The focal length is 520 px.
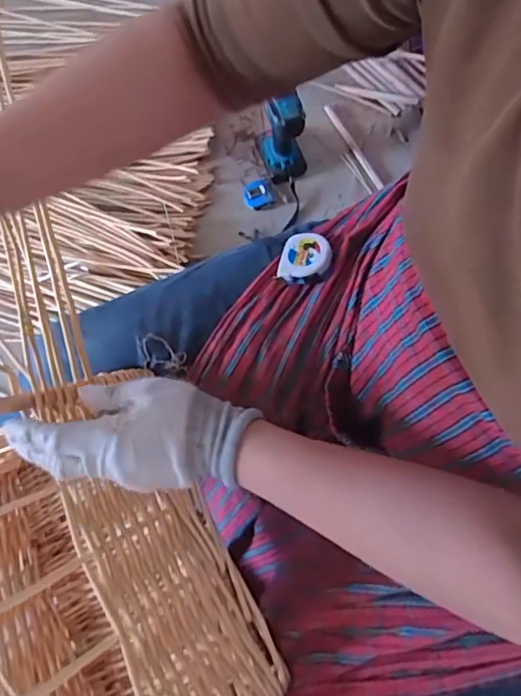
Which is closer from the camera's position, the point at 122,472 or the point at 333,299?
the point at 122,472

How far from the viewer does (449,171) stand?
0.264 meters

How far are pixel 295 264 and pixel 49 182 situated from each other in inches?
10.50

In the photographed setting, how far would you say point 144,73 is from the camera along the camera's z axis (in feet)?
0.968

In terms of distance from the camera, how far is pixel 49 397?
1.460 ft

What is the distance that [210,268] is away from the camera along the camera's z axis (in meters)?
0.570

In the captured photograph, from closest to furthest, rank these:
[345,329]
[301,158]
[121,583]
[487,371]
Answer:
[487,371] < [121,583] < [345,329] < [301,158]

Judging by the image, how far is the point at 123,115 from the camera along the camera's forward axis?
0.307 meters

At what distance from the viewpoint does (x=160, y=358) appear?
0.529 metres

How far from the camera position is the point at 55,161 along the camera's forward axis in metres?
0.298

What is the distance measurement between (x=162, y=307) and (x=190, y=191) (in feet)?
1.565

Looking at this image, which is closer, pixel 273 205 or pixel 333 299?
pixel 333 299

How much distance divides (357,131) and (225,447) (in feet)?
2.626

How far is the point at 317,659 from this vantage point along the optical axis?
1.590 feet

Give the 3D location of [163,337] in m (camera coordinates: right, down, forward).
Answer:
(-0.100, -0.014, 0.529)

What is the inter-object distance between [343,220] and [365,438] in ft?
0.712

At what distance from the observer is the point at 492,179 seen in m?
0.245

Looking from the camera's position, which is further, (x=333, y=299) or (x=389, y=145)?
(x=389, y=145)

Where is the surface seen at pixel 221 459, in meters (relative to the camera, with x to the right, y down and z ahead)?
(-0.029, 0.077, 0.395)

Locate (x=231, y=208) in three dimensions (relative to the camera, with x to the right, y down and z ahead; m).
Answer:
(-0.056, -0.271, 0.965)

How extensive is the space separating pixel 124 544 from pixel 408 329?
11.30 inches

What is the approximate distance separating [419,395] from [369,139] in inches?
29.06

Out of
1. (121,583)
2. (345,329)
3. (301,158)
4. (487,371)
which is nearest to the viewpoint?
(487,371)
